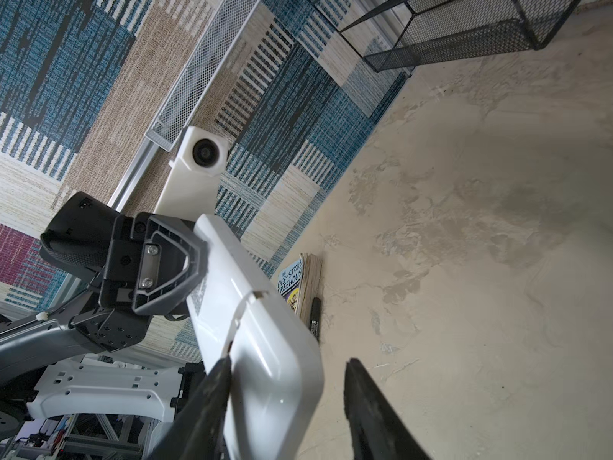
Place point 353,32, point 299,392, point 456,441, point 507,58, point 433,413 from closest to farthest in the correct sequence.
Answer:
point 299,392
point 456,441
point 433,413
point 507,58
point 353,32

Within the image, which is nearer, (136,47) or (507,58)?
(507,58)

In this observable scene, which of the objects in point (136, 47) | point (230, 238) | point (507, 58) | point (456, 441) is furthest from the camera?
point (136, 47)

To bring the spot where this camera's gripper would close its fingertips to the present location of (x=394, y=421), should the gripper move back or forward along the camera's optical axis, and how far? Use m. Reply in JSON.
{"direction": "back", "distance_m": 0.027}

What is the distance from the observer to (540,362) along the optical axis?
0.773 ft

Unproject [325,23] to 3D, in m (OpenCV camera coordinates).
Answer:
(0.041, -0.437, 0.586)

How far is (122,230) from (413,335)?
1.069 ft

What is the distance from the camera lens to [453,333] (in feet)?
0.969

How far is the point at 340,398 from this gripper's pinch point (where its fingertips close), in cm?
32.3

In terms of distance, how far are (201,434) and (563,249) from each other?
0.331 meters

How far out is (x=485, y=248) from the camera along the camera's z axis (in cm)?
31.1

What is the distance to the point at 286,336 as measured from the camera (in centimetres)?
8.7

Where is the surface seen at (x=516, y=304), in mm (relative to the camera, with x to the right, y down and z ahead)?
(202, 67, 266)

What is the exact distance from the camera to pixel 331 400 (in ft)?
1.227

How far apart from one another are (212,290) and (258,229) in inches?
23.24

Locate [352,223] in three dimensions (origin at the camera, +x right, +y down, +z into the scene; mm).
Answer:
(89, -12, 521)

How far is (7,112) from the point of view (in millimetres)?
454

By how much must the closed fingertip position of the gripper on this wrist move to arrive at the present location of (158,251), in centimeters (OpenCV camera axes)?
(-9.8, -3.5, 8.3)

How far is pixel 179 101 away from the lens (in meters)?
0.512

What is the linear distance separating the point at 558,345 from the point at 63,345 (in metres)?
0.480

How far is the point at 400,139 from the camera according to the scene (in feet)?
1.733

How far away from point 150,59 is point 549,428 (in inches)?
29.30

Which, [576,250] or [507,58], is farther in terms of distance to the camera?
[507,58]

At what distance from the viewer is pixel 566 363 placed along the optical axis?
0.224 meters

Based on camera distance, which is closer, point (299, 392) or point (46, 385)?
point (299, 392)

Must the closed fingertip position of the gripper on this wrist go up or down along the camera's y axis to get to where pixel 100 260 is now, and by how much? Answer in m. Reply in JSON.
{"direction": "up", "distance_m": 0.024}

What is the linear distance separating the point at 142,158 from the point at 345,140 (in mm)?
490
